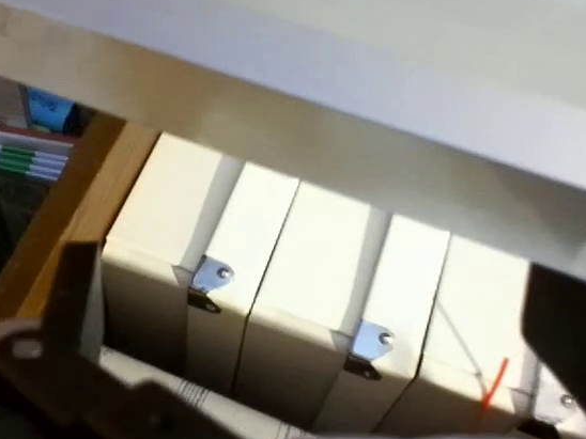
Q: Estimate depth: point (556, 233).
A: 14 cm
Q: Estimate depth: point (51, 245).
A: 31 cm
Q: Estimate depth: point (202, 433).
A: 9 cm
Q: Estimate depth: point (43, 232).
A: 32 cm
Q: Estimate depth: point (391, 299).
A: 38 cm
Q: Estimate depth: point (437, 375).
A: 37 cm
